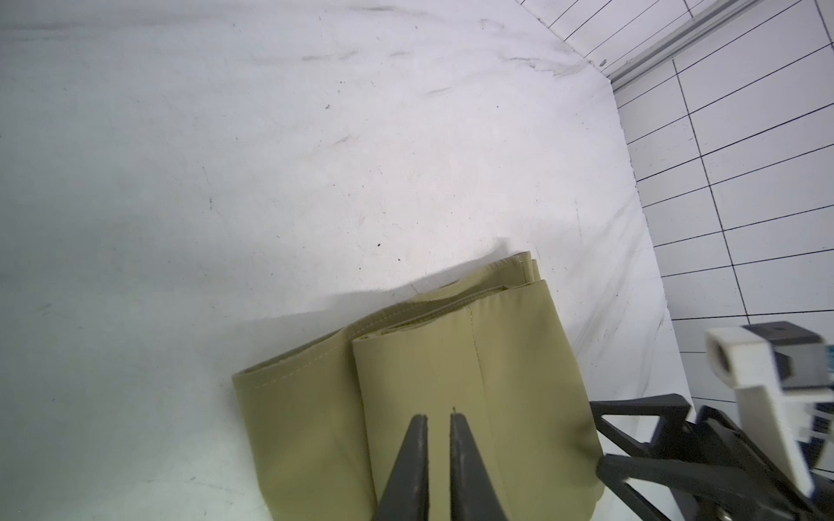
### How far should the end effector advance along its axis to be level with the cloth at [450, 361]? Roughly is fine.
about 0.08 m

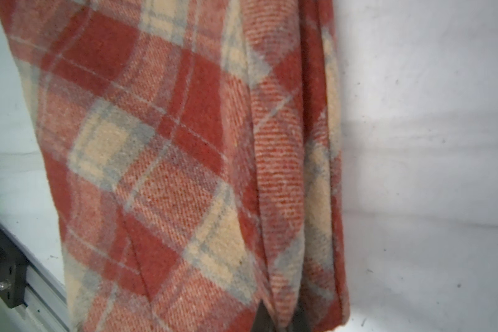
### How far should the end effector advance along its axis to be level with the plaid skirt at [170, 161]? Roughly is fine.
about 0.05 m

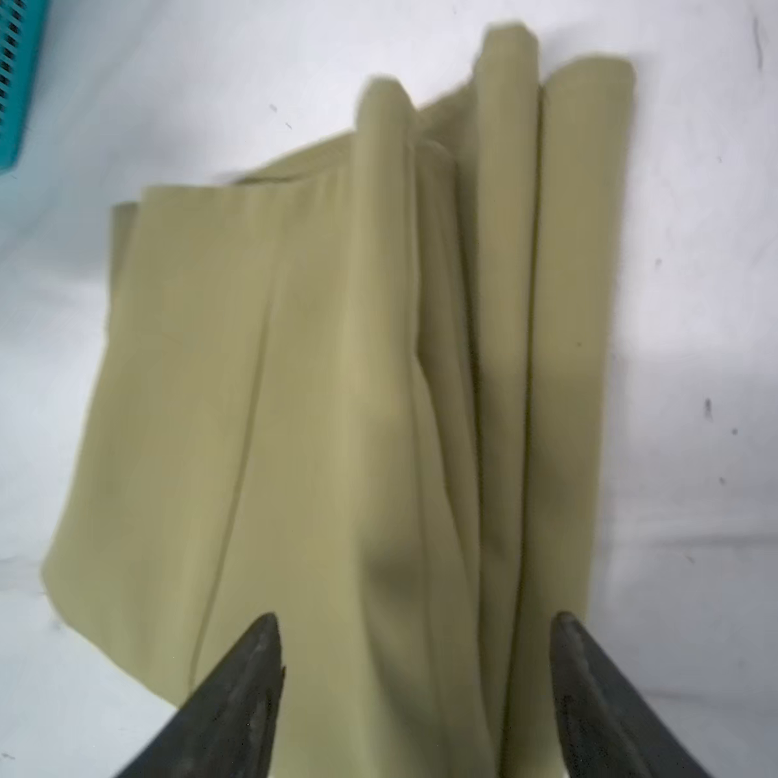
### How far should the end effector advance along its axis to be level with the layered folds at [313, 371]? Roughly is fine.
about 0.07 m

